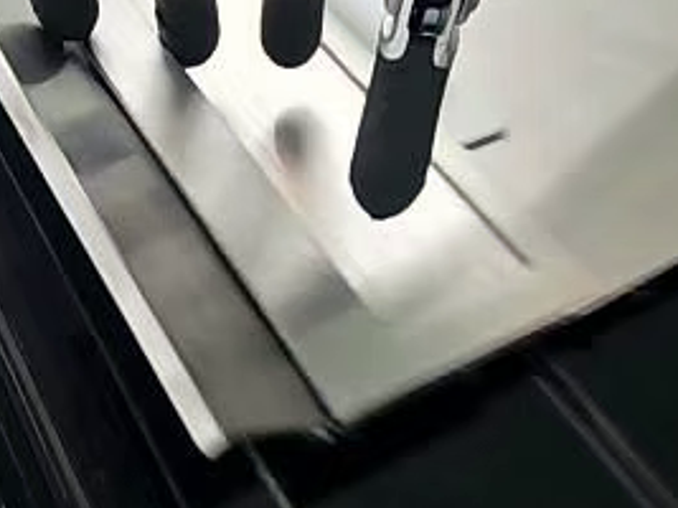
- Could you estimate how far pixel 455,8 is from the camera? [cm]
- 13.1 cm
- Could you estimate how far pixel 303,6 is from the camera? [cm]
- 16.7 cm
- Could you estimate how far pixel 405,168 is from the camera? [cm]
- 14.5 cm
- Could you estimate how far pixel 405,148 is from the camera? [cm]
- 14.3 cm
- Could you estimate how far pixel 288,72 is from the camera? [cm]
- 19.9 cm
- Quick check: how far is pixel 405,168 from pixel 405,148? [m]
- 0.004 m
